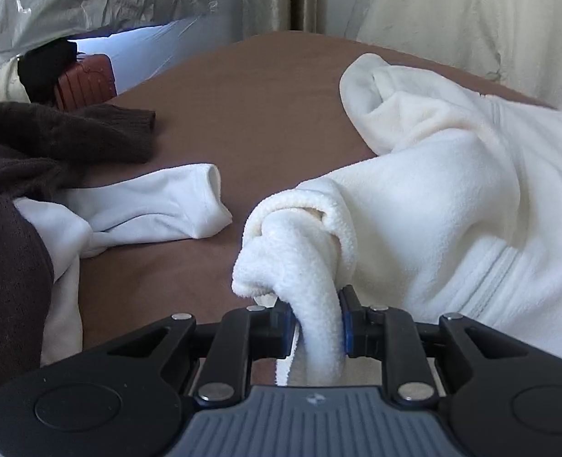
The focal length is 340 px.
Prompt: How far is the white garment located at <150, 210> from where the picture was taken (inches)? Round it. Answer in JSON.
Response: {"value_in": 11}

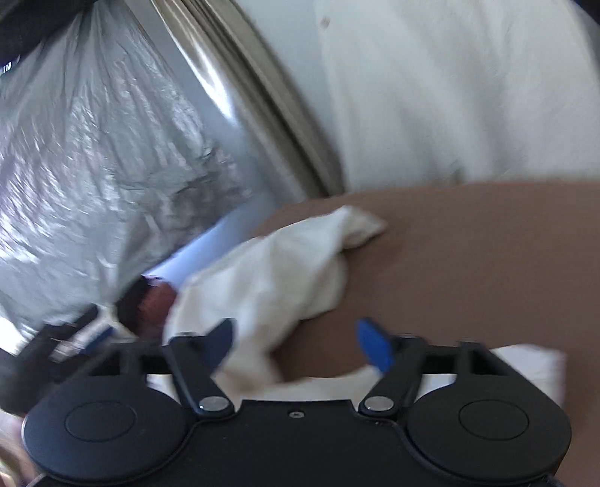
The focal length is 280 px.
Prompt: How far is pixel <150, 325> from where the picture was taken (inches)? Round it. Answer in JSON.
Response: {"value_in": 26}

